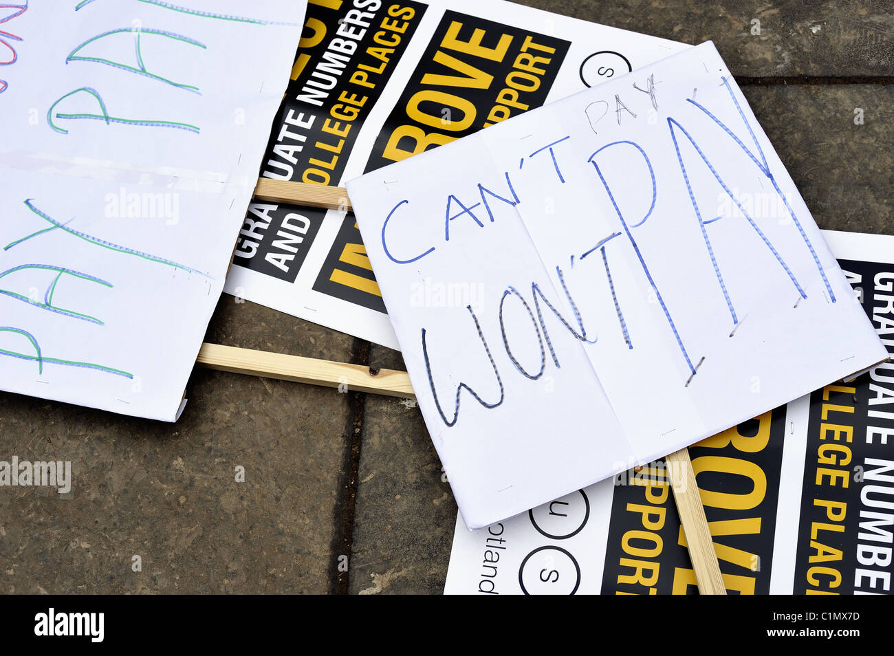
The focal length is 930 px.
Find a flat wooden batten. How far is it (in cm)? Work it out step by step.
Pixel: (304, 369)
Edges: (199, 353), (412, 387)
Size in pixels = √((412 - 199)² + (387 - 353)²) = 216 px
Real size ≈ 29.0 cm
Depth = focal length × real size / size in pixels = 930 × 29.0 / 216 = 124.9 cm
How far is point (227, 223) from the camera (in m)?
1.287
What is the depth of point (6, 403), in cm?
131.0
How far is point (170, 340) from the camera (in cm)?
124.8
